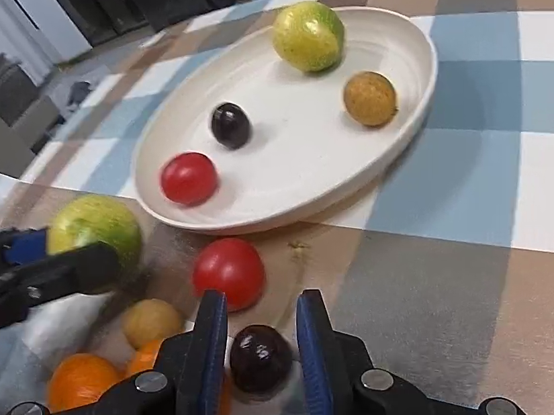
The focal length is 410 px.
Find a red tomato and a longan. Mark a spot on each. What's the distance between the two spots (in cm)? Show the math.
Red tomato: pixel (229, 274), depth: about 16.2 cm
Longan: pixel (153, 323), depth: about 16.9 cm
Offset in the image plane: about 4.1 cm
Depth offset = 16.9 - 16.2 = 0.7 cm
Distance = sqrt(offset in the image plane^2 + depth offset^2) = sqrt(4.1^2 + 0.7^2) = 4.2 cm
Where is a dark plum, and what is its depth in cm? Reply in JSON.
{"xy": [260, 360], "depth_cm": 13.5}
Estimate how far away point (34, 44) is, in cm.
297.5
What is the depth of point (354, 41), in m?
0.266
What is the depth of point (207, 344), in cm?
9.5
